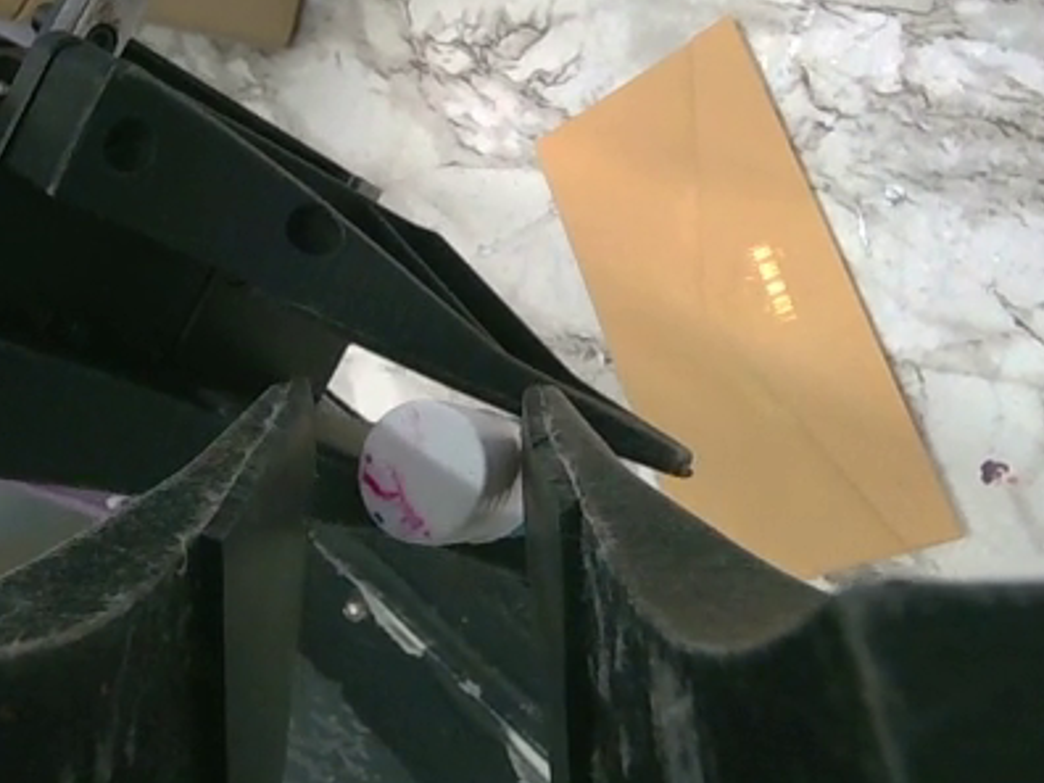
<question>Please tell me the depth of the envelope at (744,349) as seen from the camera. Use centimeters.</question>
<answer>41.7</answer>
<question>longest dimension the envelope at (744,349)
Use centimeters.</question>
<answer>21.8</answer>
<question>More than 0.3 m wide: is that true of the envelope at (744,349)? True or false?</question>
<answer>false</answer>
